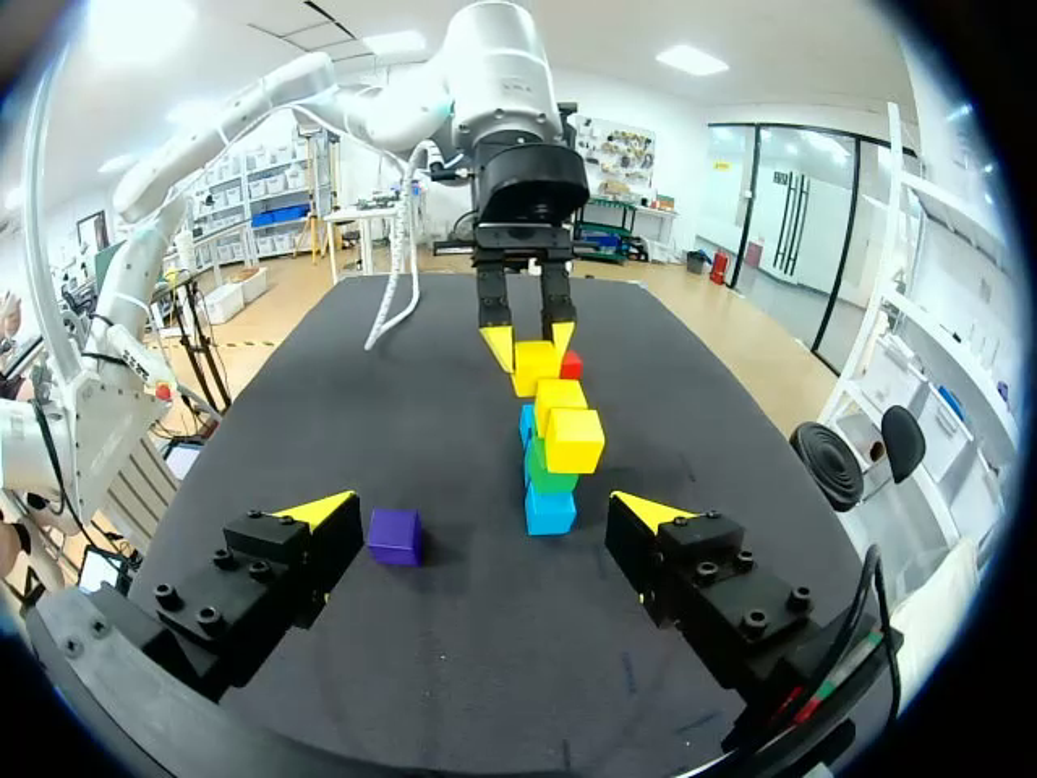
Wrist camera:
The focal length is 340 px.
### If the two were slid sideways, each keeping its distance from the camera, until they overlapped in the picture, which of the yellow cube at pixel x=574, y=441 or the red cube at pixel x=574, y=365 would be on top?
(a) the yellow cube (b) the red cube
a

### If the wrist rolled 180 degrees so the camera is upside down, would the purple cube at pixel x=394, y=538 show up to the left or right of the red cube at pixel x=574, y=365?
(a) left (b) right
b

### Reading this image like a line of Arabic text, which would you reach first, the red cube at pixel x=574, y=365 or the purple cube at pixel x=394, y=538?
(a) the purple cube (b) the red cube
b

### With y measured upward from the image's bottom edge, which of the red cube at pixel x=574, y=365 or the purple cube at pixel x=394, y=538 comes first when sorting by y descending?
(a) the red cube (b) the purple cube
a

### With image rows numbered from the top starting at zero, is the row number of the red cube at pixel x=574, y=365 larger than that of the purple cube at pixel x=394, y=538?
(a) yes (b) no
b

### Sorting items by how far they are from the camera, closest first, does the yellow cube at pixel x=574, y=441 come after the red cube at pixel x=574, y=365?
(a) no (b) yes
a

